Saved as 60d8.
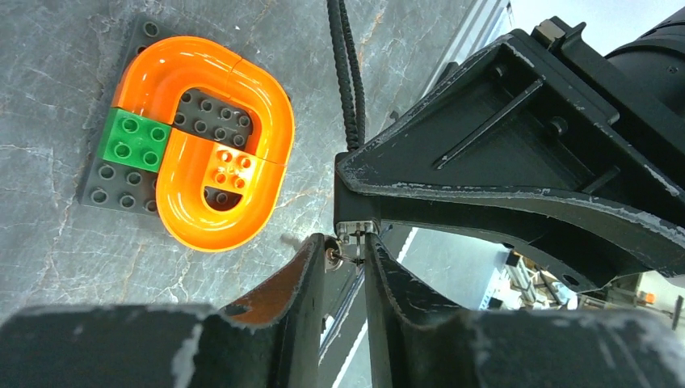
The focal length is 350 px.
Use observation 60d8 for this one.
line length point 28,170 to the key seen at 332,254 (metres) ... 0.192
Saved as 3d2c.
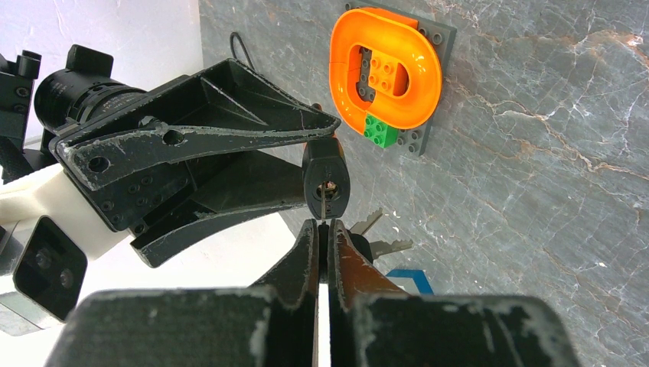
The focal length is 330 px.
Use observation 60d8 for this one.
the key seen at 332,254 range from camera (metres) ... 0.146
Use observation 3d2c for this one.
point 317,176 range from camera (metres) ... 0.166
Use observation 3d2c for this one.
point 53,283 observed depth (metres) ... 0.154
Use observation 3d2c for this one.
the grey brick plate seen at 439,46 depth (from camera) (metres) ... 0.277
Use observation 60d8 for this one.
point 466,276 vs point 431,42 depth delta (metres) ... 0.193
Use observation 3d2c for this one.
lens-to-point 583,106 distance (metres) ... 0.221
